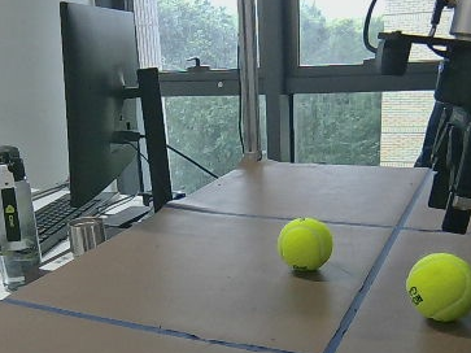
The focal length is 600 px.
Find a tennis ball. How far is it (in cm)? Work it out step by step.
Position in the image: (443, 286)
Edges: (442, 253), (442, 321)
Size in pixels = 321 - 253 = 68 px
Physical size ≈ 6.7 cm
Depth = focal length * physical size / size in pixels = 600 * 6.7 / 68 = 59.1 cm
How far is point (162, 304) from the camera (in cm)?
69.2
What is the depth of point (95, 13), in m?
1.041
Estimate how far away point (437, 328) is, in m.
0.598
